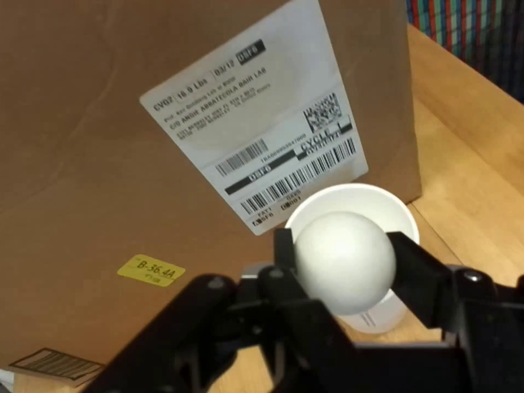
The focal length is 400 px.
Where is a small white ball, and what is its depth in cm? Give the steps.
Position in the image: (343, 247)
Opposite edges: (339, 212), (352, 314)
Apparent size = sqrt((352 - 339)^2 + (314 - 212)^2) = 103 px
Real size: about 3.8 cm
Depth = focal length * real size / apparent size = 400 * 3.8 / 103 = 14.8 cm
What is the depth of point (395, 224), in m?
0.267
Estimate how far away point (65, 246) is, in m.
0.244
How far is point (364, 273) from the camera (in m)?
0.142
